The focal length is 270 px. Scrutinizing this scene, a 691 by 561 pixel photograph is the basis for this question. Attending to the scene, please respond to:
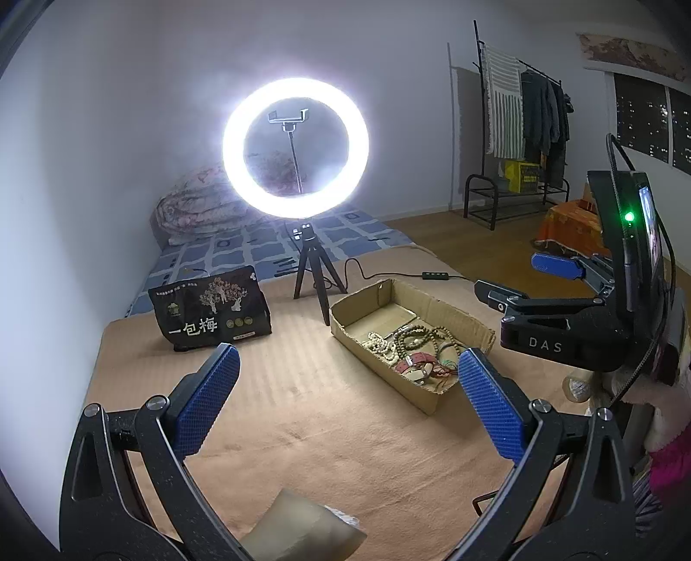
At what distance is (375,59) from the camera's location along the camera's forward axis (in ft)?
4.661

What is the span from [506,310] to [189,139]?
5.549ft

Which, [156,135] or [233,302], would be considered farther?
[156,135]

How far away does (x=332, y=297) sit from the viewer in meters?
0.627

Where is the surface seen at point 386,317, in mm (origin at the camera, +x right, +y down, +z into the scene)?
(81, 92, 535)

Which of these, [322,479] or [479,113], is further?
[479,113]

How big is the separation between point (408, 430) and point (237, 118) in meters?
0.561

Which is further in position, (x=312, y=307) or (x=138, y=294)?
(x=138, y=294)

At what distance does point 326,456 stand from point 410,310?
1.110 ft

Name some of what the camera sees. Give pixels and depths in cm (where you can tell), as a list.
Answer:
- cardboard box [432,399]: 31.5 cm
- ring light [296,147]
- tan blanket [302,414]: 35.4 cm

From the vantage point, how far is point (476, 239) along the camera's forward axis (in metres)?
1.668

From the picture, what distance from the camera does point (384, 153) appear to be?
5.895 feet

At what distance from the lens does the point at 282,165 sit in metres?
1.129

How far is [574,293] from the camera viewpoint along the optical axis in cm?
102.0

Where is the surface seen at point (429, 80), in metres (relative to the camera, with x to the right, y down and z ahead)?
(0.650, -1.519, 1.623)

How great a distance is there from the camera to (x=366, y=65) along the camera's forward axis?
1.430 m

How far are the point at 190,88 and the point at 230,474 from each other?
1.752 metres

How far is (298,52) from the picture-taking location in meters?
1.230
